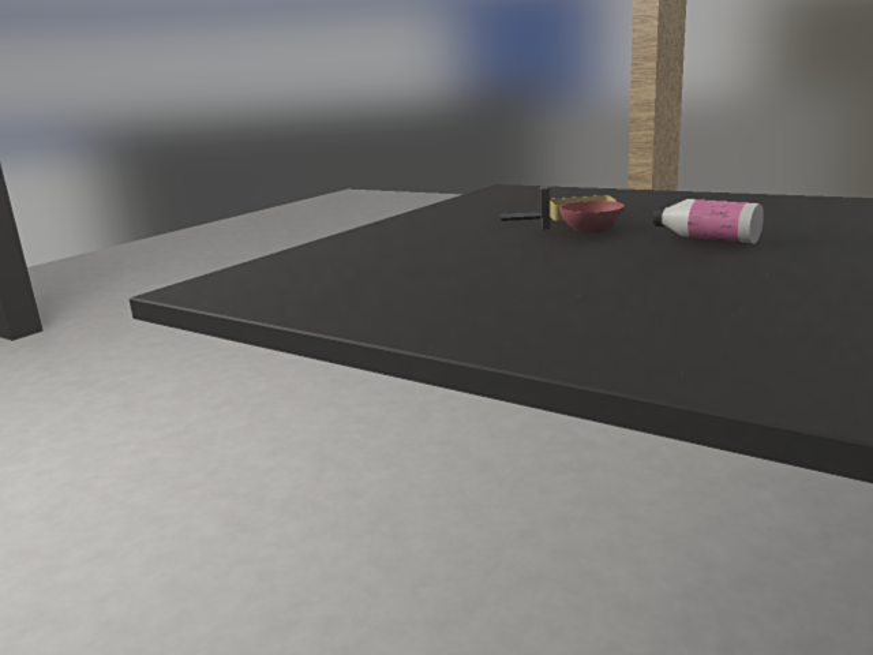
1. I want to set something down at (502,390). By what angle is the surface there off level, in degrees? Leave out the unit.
90
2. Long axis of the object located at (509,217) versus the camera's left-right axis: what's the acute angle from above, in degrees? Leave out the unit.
2
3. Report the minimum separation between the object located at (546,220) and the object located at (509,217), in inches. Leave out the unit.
2.8
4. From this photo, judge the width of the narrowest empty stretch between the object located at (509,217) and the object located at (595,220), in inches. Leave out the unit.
3.0
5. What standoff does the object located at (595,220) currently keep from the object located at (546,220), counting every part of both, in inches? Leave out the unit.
0.6
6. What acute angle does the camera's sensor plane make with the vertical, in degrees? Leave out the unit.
19
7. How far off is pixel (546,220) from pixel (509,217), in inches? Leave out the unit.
4.1
